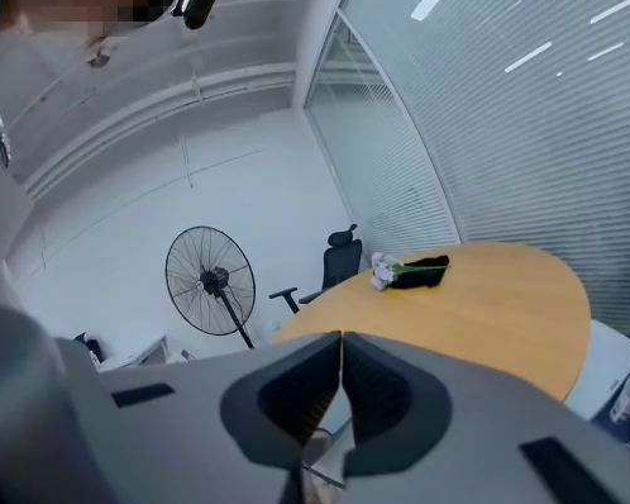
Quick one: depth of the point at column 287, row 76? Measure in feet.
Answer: 5.3 ft
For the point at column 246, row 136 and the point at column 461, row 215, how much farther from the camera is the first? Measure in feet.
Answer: 3.8 ft
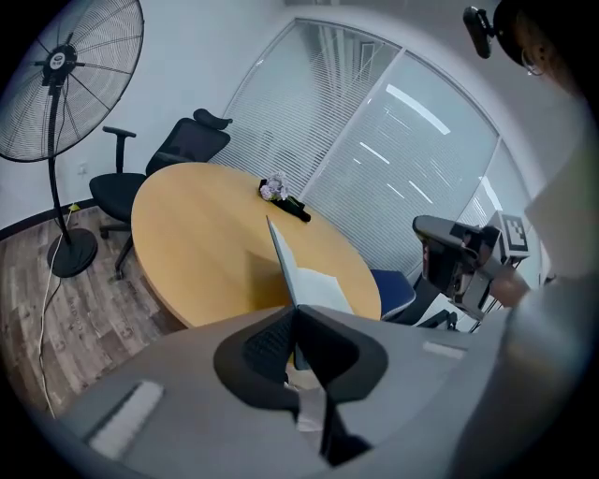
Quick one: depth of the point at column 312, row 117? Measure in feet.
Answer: 2.8 ft
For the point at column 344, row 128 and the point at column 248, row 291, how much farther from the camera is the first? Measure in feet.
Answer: 2.0 ft
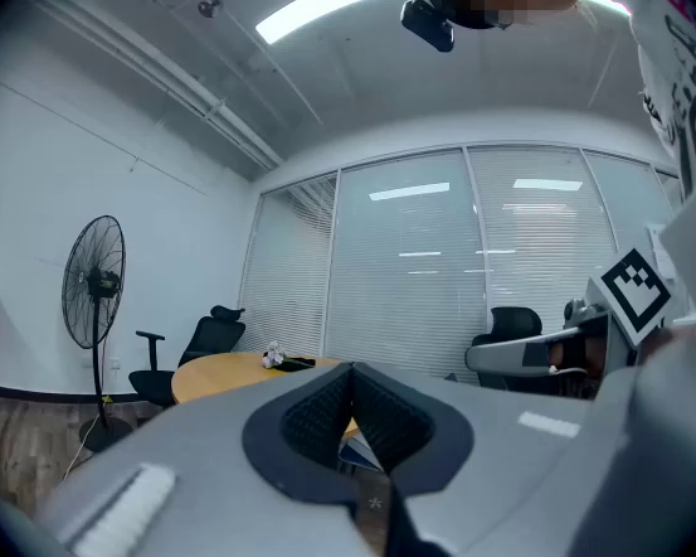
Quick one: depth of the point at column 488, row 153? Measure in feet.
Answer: 3.7 ft
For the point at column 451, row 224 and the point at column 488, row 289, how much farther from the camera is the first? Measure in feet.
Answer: 0.6 ft
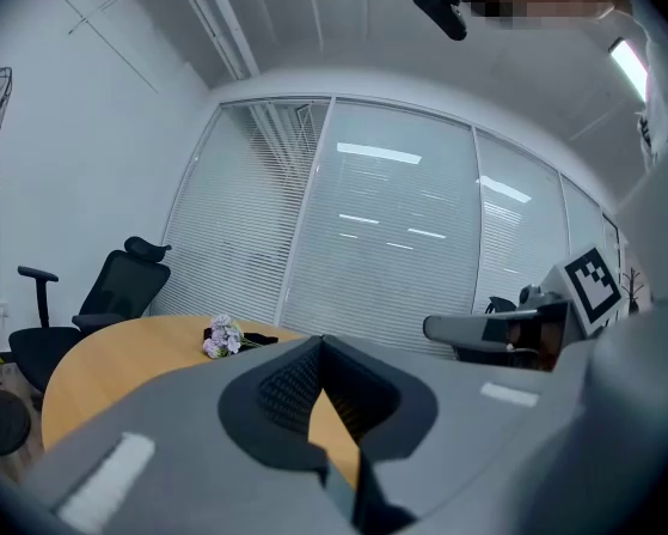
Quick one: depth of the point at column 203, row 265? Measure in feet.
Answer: 3.4 ft
